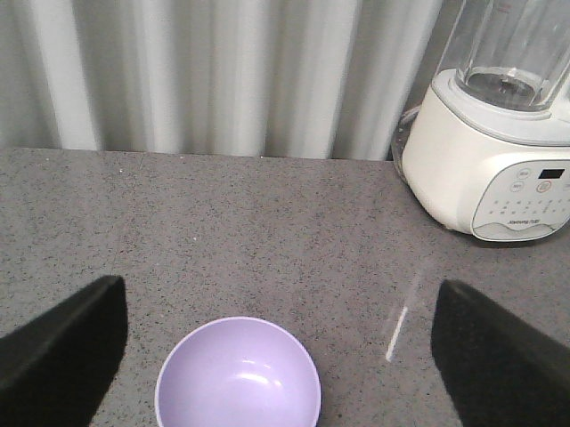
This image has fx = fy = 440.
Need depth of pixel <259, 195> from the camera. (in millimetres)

655

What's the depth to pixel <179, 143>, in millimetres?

716

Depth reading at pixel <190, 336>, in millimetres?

394

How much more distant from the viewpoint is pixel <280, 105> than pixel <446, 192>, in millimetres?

131

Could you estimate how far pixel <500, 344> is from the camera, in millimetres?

91

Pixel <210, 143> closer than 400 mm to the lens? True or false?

False.

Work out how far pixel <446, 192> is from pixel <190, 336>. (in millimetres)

380

